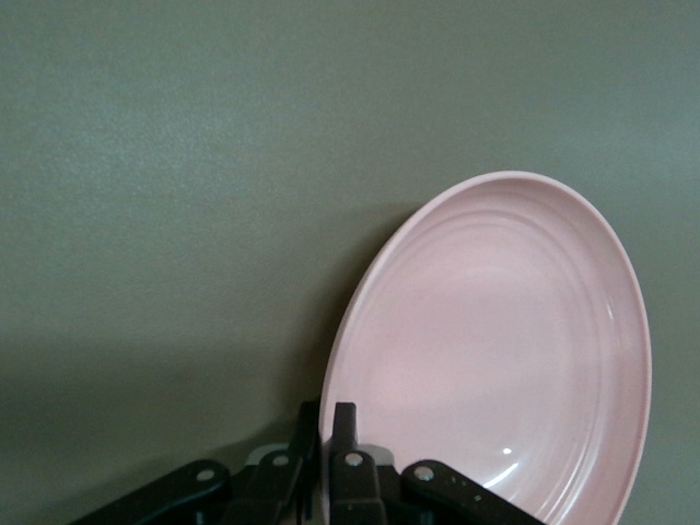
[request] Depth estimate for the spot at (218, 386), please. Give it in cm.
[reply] ~14.8 centimetres
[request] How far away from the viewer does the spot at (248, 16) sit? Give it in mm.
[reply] ~156 millimetres
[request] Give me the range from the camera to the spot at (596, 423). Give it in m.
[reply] ~0.224 metres
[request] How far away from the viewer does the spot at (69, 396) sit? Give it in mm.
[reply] ~129 millimetres
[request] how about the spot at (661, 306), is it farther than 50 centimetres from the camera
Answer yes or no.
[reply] no
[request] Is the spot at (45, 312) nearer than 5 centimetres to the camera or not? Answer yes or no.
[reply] no
